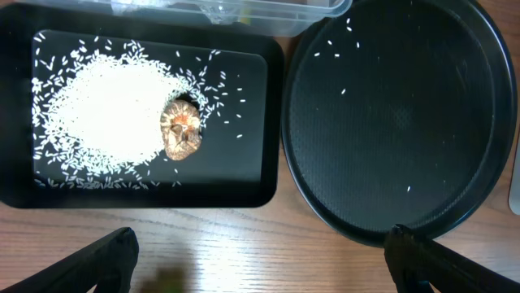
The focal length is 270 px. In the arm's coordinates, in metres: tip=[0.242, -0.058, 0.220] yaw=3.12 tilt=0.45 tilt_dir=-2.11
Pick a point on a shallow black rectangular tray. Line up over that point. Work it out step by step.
Shallow black rectangular tray: pixel (226, 175)
Where the gripper would land: (217, 161)
Gap right in the image ≈ 0.010 m
Gap up in the image ≈ -0.018 m
Image right, in the arm's axes = (cos(yaw), sin(yaw)) = (cos(3.12), sin(3.12)) = (-1.000, 0.022)
Image up, in the arm's axes = (-sin(yaw), cos(yaw)) = (-0.022, -1.000)
Move = gap right × image right + gap up × image up = 0.010 × (-1.000, 0.022) + (-0.018) × (-0.022, -1.000) = (-0.010, 0.018) m
Goal = tip + move = (0.242, -0.058) + (-0.010, 0.018) = (0.232, -0.040) m
Distance to move = √((-0.010)² + 0.018²) = 0.021 m
Lined up before moving (within 0.02 m)? 0.021 ≥ 0.02, so no
